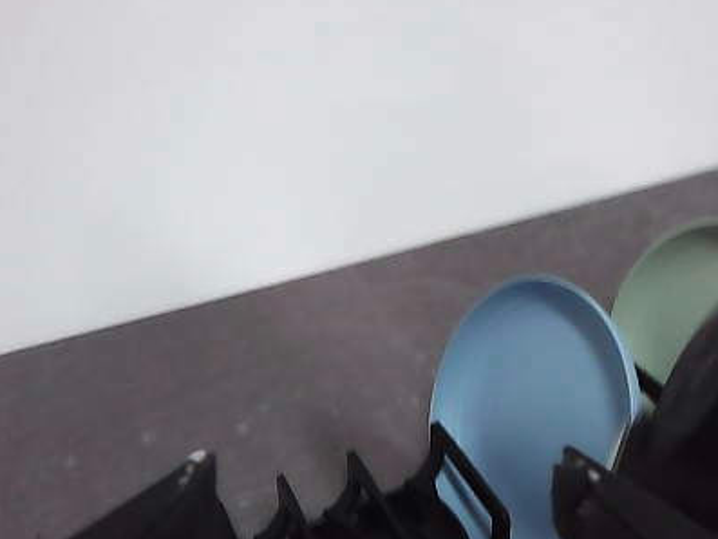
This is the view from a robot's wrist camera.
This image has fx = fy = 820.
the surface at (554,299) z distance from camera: 0.555 meters.
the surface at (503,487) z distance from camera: 0.571 meters.
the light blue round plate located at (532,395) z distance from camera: 0.572 meters.
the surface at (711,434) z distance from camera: 0.210 meters.
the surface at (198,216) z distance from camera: 0.864 meters.
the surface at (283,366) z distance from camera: 0.787 meters.
